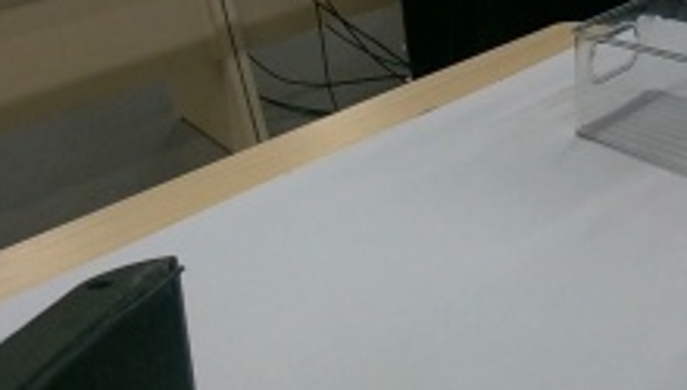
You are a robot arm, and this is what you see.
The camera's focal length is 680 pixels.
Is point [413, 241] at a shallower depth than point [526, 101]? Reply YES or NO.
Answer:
YES
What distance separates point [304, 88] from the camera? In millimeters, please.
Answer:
2092 mm
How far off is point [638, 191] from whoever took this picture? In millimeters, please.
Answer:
383 mm
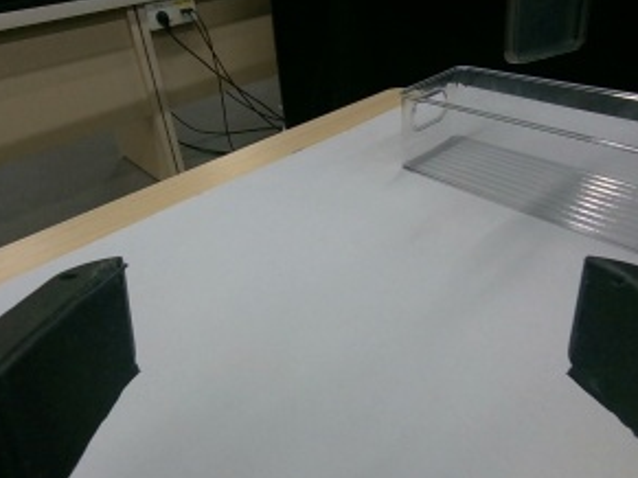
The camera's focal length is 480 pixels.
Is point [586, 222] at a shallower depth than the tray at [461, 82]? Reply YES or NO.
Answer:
YES
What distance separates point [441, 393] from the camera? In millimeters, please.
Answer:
252 mm
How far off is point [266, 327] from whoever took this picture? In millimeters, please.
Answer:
302 mm
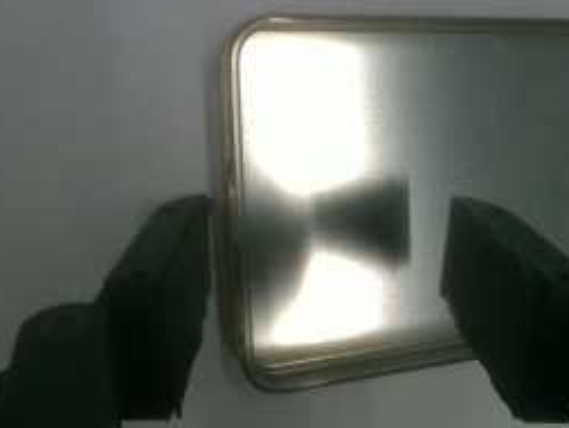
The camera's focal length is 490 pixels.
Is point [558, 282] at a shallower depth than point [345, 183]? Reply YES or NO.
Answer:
YES
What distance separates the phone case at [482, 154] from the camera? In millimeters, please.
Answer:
118 mm
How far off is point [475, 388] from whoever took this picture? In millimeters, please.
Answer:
131 mm
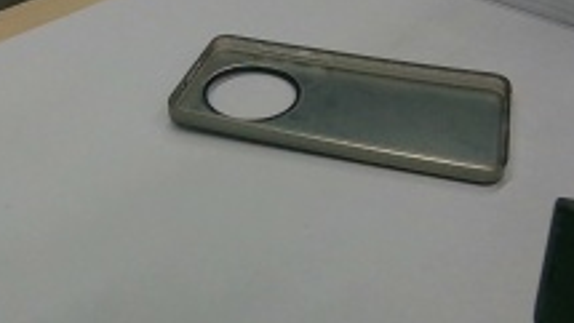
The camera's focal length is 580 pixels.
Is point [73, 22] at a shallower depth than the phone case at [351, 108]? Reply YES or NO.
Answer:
NO
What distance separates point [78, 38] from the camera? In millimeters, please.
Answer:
382 mm
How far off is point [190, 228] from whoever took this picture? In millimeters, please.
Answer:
250 mm
